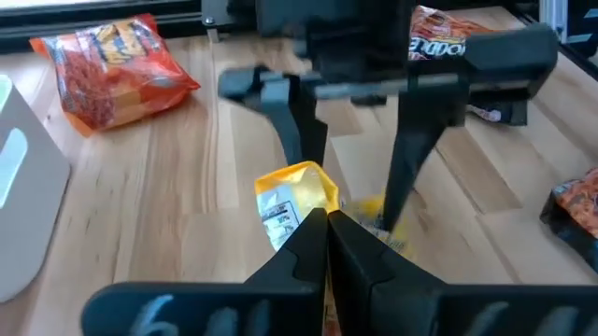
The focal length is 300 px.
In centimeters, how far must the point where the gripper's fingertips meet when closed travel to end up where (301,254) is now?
4.1

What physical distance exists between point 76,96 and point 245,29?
0.673ft

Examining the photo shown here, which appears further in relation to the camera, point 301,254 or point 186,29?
point 186,29

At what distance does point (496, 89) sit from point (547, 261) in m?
0.14

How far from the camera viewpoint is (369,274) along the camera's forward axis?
0.06 meters

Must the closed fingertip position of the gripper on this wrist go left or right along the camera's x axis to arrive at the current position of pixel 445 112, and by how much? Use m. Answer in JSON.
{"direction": "right", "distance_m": 0.063}

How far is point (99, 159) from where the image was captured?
0.26 metres

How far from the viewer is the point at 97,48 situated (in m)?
0.29

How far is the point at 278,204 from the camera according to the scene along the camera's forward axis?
0.11 meters

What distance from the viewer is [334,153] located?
0.887 feet

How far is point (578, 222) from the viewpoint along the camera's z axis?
200 millimetres

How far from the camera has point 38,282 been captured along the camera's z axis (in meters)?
0.20

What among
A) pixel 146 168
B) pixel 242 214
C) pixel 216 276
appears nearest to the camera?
pixel 216 276

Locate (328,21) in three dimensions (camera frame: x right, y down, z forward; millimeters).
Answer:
(12, -68, 136)

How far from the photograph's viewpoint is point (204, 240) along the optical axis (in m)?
0.22

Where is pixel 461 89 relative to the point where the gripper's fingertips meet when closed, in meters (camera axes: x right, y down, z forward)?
(0.064, -0.057, 0.029)

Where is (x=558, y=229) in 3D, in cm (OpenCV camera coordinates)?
(18.4, 4.2, 21.5)

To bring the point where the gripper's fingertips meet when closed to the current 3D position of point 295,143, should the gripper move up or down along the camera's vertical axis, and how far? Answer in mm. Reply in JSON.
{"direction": "up", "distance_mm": 36}

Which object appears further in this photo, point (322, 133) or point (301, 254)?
point (322, 133)

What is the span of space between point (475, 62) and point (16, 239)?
27.5 cm

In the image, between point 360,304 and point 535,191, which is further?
point 535,191

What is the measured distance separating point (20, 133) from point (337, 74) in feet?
0.69

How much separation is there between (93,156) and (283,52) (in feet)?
0.75

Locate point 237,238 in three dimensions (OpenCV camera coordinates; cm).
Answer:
(-4.6, 5.0, 22.1)

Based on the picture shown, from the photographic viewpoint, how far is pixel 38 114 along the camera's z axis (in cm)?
29.6

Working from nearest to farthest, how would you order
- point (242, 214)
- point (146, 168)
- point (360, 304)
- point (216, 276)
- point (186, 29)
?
point (360, 304) < point (216, 276) < point (242, 214) < point (146, 168) < point (186, 29)
